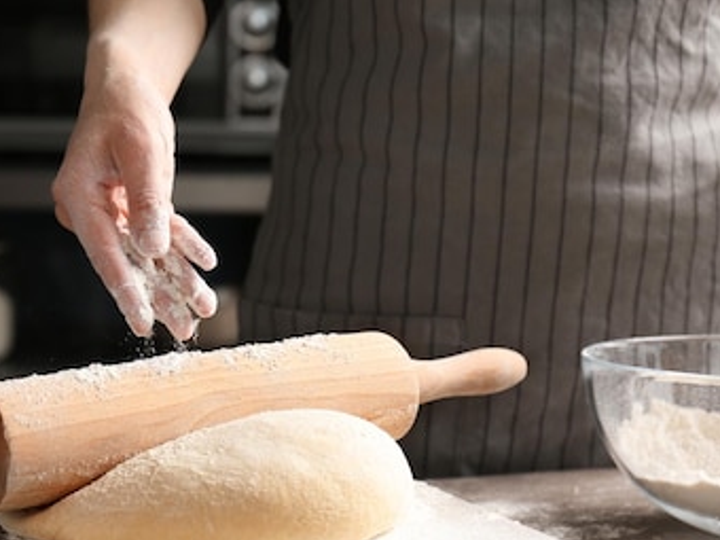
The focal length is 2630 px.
Q: What is the true 3D distance from the raw dough at (240,490) to the wooden rolling pin at (136,416)?
A: 9 cm.
